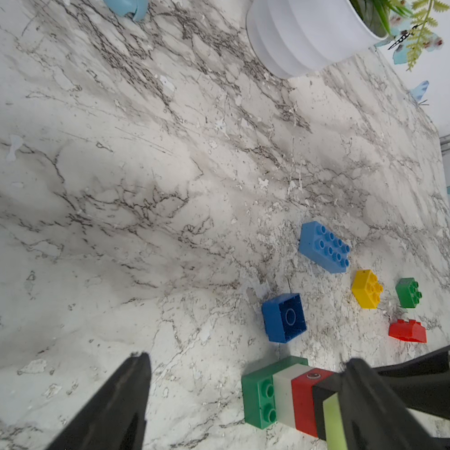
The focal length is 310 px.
How much lateral travel brings the tool tip in line with the blue square at (281, 309)? Measure in centimetres. Roughly is fine. right by 4 cm
How much more forward travel do the fingers need to be level with the blue square at (281, 309)? Measure in centimetres. Roughly is fine. 14 cm
